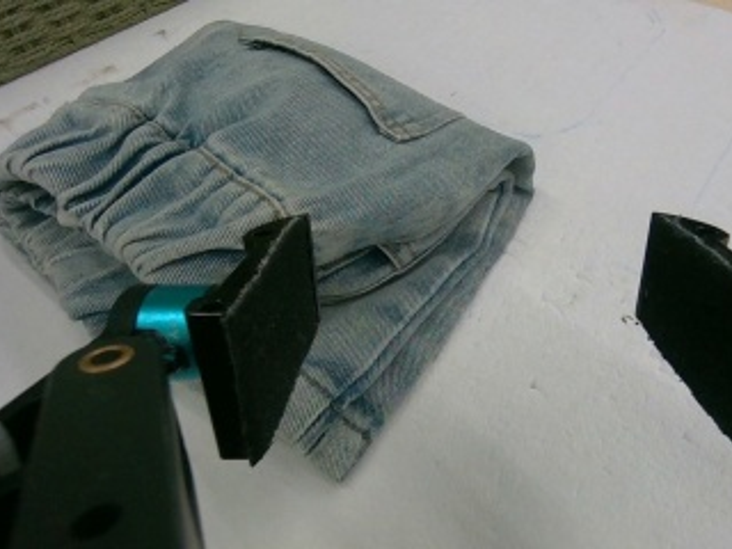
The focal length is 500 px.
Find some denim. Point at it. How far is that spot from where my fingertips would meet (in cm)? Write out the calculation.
Where the fingertips would meet: pixel (477, 303), depth: about 11.2 cm
Denim: pixel (259, 131), depth: about 18.2 cm
Ahead = object depth - fingertip depth = 18.2 - 11.2 = 7.0 cm
Right of the fingertips: about -7.5 cm
Down from the fingertips: about -5.9 cm
Distance = sqrt(ahead^2 + right^2 + down^2) = sqrt(7.0^2 + (-7.5)^2 + (-5.9)^2) = 11.8 cm
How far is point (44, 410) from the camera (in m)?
0.059
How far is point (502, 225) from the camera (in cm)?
21.9
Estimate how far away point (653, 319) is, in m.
0.108
